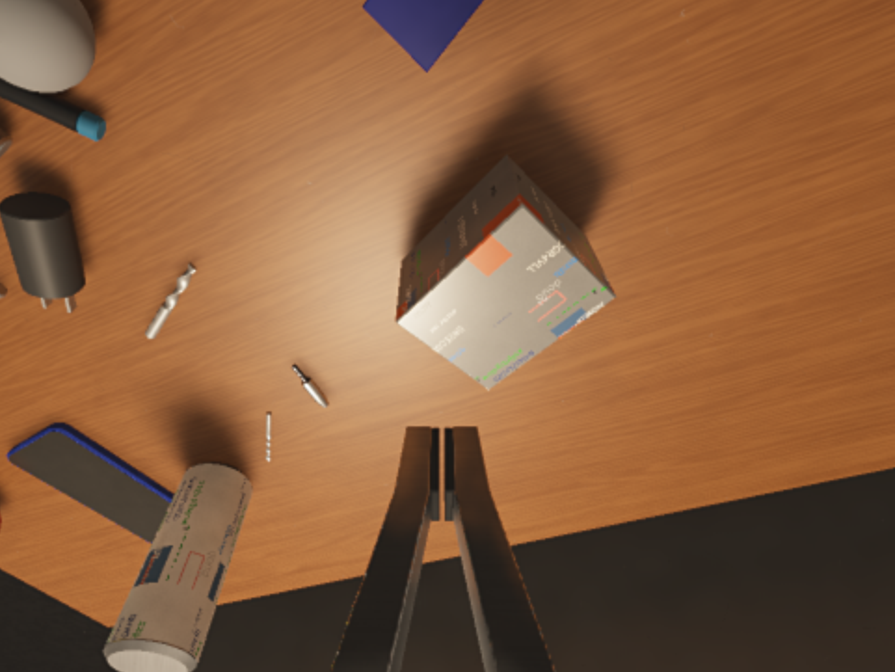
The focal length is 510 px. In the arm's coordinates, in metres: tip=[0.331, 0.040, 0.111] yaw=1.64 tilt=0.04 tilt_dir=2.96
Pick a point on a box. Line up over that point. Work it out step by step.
Box: pixel (499, 278)
Going straight down, the gripper lands at: (438, 217)
Error right in the picture ≈ 0.026 m
Error up in the picture ≈ -0.001 m
Picture right, in the arm's axes = (cos(yaw), sin(yaw)) = (cos(1.64), sin(1.64)) = (-0.069, 0.998)
Picture up, in the arm's axes = (-sin(yaw), cos(yaw)) = (-0.998, -0.069)
Move = error right × picture right + error up × picture up = 0.026 × (-0.069, 0.998) + (-0.001) × (-0.998, -0.069) = (-0.001, 0.026) m
Goal = tip + move = (0.331, 0.040) + (-0.001, 0.026) = (0.330, 0.066) m
Distance to move = √((-0.001)² + 0.026²) = 0.026 m
Lined up to begin with (within 0.02 m)? 0.026 ≥ 0.02, so no
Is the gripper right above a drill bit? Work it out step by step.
Drill bit: pixel (170, 302)
Going straight down, the gripper lands at: (438, 217)
Error right in the picture ≈ -0.153 m
Error up in the picture ≈ -0.046 m
Picture right, in the arm's axes = (cos(yaw), sin(yaw)) = (cos(1.64), sin(1.64)) = (-0.069, 0.998)
Picture up, in the arm's axes = (-sin(yaw), cos(yaw)) = (-0.998, -0.069)
Move = error right × picture right + error up × picture up = -0.153 × (-0.069, 0.998) + (-0.046) × (-0.998, -0.069) = (0.056, -0.150) m
Goal = tip + move = (0.331, 0.040) + (0.056, -0.150) = (0.387, -0.110) m
Distance to move = √(0.056² + (-0.150)²) = 0.160 m
Lined up (within 0.02 m)? 0.160 ≥ 0.02, so no
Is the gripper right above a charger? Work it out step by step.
Charger: pixel (43, 246)
Going straight down, the gripper lands at: (438, 217)
Error right in the picture ≈ -0.189 m
Error up in the picture ≈ 0.001 m
Picture right, in the arm's axes = (cos(yaw), sin(yaw)) = (cos(1.64), sin(1.64)) = (-0.069, 0.998)
Picture up, in the arm's axes = (-sin(yaw), cos(yaw)) = (-0.998, -0.069)
Move = error right × picture right + error up × picture up = -0.189 × (-0.069, 0.998) + 0.001 × (-0.998, -0.069) = (0.012, -0.189) m
Goal = tip + move = (0.331, 0.040) + (0.012, -0.189) = (0.343, -0.149) m
Distance to move = √(0.012² + (-0.189)²) = 0.189 m
Lined up (within 0.02 m)? 0.189 ≥ 0.02, so no
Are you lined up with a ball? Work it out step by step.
Ball: pixel (23, 23)
Going straight down, the gripper lands at: (438, 217)
Error right in the picture ≈ -0.142 m
Error up in the picture ≈ 0.091 m
Picture right, in the arm's axes = (cos(yaw), sin(yaw)) = (cos(1.64), sin(1.64)) = (-0.069, 0.998)
Picture up, in the arm's axes = (-sin(yaw), cos(yaw)) = (-0.998, -0.069)
Move = error right × picture right + error up × picture up = -0.142 × (-0.069, 0.998) + 0.091 × (-0.998, -0.069) = (-0.081, -0.148) m
Goal = tip + move = (0.331, 0.040) + (-0.081, -0.148) = (0.250, -0.108) m
Distance to move = √((-0.081)² + (-0.148)²) = 0.169 m
Lined up (within 0.02 m)? 0.169 ≥ 0.02, so no
